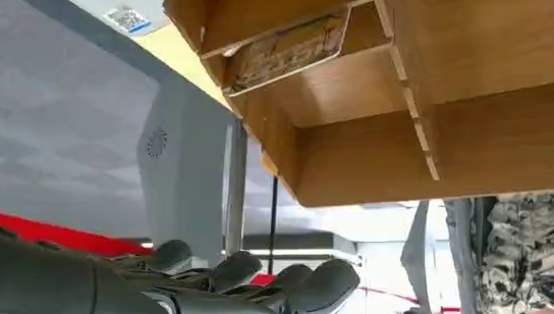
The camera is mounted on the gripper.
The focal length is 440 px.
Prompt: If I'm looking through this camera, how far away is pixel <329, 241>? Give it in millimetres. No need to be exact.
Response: ~5696 millimetres

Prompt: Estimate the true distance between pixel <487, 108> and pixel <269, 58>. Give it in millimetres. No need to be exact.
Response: ~151 millimetres

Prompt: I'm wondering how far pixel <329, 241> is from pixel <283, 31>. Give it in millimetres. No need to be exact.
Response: ~5632 millimetres

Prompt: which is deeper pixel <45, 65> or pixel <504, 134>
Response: Pixel <45, 65>

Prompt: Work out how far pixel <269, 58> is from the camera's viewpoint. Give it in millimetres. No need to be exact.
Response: ~203 millimetres

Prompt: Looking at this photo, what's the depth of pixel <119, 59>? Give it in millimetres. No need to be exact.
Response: ~1811 millimetres

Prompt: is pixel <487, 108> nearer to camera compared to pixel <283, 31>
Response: No

